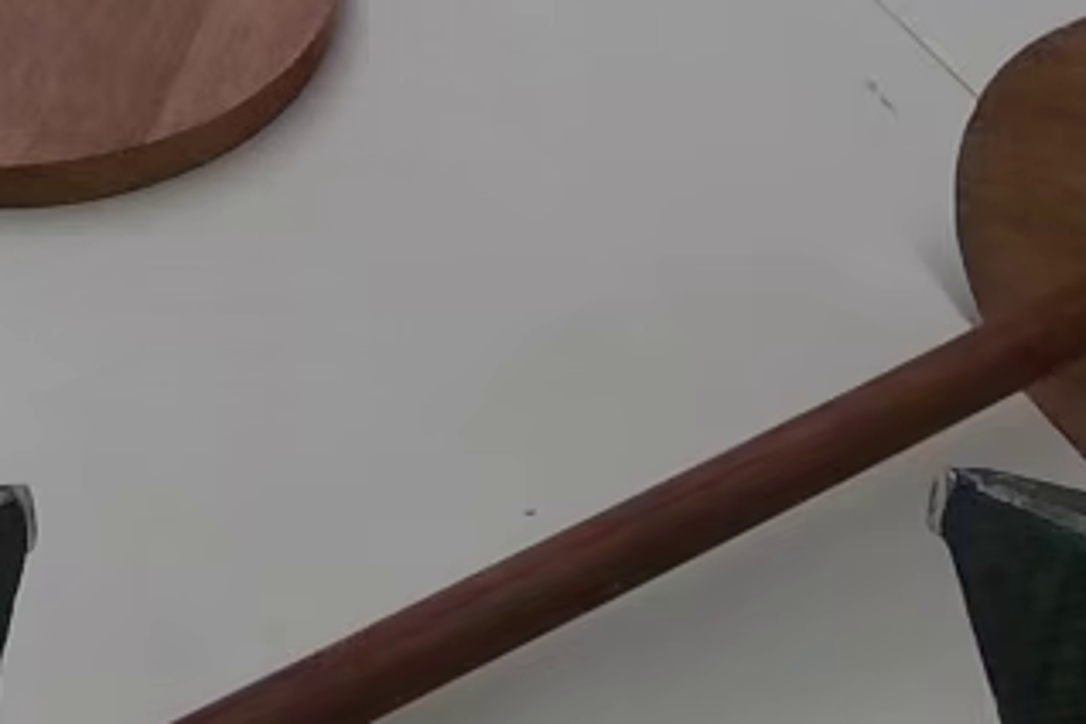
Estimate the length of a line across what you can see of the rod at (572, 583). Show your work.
True size ≈ 1.1 cm
Edges: (549, 537), (586, 610)
Apparent size = √((586 - 549)² + (610 - 537)²) = 82 px
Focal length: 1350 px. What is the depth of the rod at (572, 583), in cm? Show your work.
Distance = focal length · true size / apparent size = 1350 · 1.1 / 82 = 18.1 cm
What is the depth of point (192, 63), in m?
0.264
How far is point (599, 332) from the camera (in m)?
0.252
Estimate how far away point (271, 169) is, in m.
0.265
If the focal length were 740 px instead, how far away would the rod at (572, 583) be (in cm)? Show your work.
Distance = focal length · true size / apparent size = 740 · 1.1 / 82 = 9.9 cm
